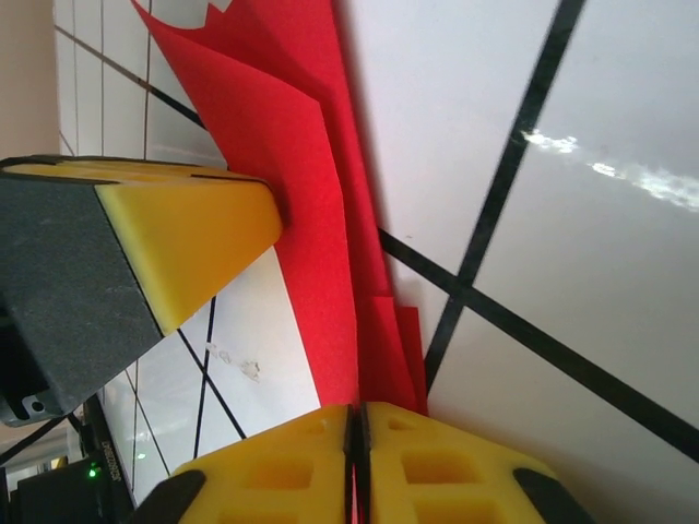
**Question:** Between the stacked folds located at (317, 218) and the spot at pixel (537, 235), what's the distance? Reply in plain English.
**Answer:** The vector from the stacked folds located at (317, 218) to the spot at pixel (537, 235) has a length of 53 millimeters.

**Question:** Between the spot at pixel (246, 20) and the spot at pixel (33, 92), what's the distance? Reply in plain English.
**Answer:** The vector from the spot at pixel (246, 20) to the spot at pixel (33, 92) has a length of 456 millimeters.

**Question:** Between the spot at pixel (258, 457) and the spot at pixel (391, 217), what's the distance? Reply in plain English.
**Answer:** The vector from the spot at pixel (258, 457) to the spot at pixel (391, 217) has a length of 52 millimeters.

